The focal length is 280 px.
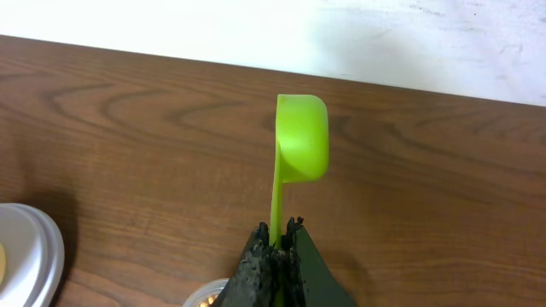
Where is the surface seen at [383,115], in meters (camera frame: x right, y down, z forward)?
(0.160, -0.052, 0.391)

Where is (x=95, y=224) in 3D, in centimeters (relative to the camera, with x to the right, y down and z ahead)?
(-21.0, 8.8, 33.1)

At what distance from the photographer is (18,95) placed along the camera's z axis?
0.412m

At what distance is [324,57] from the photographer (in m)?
0.389

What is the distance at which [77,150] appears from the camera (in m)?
0.373

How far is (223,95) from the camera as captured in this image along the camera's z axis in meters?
0.408

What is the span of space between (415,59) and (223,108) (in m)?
0.270

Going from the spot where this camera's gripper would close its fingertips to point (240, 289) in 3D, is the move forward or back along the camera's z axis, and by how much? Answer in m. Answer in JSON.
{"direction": "back", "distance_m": 0.033}

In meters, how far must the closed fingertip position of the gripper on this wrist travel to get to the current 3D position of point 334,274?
0.245

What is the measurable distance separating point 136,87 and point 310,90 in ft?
0.857

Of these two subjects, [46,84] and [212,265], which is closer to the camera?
[212,265]

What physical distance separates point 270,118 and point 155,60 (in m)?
0.213

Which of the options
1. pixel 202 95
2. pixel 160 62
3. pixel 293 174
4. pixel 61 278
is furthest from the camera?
pixel 160 62

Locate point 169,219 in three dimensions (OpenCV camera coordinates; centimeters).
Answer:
(-12.2, 8.2, 33.3)

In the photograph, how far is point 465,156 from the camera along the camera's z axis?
0.365 meters

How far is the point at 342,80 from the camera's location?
418 millimetres

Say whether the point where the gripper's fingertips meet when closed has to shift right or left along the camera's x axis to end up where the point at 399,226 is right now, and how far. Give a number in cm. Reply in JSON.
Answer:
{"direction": "right", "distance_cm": 15.4}

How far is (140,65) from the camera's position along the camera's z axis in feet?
1.423

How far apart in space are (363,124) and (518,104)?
236 millimetres

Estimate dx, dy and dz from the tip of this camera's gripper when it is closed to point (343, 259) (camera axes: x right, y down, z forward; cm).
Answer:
(8.3, 8.7, 21.7)

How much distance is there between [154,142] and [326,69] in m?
0.265

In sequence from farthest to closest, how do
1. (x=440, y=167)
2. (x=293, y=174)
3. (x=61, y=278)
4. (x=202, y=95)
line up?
(x=202, y=95), (x=440, y=167), (x=61, y=278), (x=293, y=174)

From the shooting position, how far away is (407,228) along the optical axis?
0.326 meters

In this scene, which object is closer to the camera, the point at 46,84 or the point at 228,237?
the point at 228,237

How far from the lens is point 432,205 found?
337 millimetres

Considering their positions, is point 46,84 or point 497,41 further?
point 46,84

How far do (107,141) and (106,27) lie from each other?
174mm
